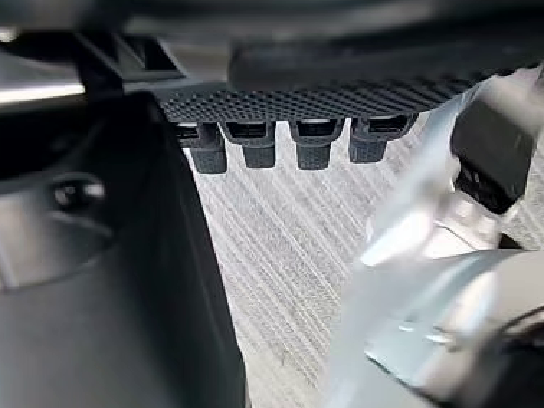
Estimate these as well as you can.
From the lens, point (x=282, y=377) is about 885mm away.
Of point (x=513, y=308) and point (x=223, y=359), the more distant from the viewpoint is point (x=513, y=308).
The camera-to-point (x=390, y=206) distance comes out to 183mm.
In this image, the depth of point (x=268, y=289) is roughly 827mm.
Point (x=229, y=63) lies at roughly 58mm from the camera.
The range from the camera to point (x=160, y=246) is 50mm.
